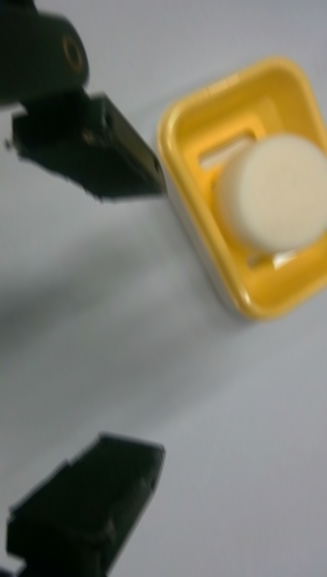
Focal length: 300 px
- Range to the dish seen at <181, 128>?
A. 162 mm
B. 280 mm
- A
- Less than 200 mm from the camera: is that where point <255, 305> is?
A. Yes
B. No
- A
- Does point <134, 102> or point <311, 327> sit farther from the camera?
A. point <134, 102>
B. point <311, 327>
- B
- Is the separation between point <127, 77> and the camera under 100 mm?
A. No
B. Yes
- A
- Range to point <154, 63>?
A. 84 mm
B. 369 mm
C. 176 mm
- C
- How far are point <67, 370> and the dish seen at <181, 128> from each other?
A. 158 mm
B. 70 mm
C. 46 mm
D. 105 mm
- A
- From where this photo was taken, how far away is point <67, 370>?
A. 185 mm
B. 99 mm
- A
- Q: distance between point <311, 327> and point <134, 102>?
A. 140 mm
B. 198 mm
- B
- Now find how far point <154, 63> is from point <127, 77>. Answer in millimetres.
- 20 mm
